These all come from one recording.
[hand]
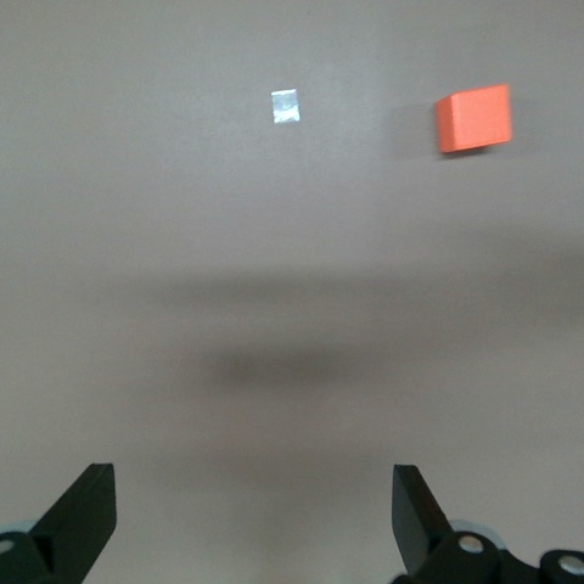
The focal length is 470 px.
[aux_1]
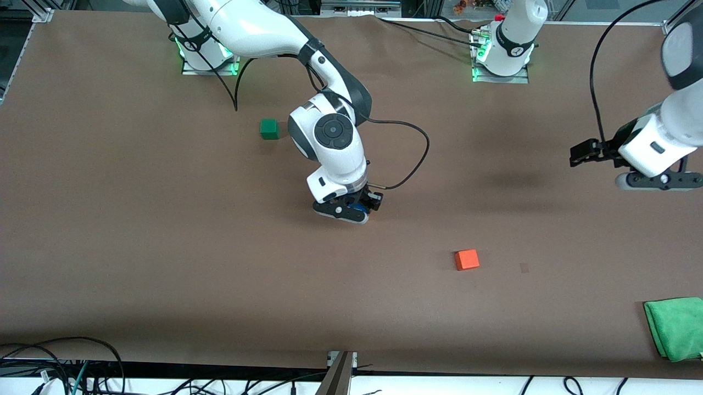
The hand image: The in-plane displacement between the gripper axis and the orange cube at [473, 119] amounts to 7.0 inches to the right and 7.8 inches up.
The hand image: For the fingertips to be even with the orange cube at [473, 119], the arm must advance 10.7 inches.
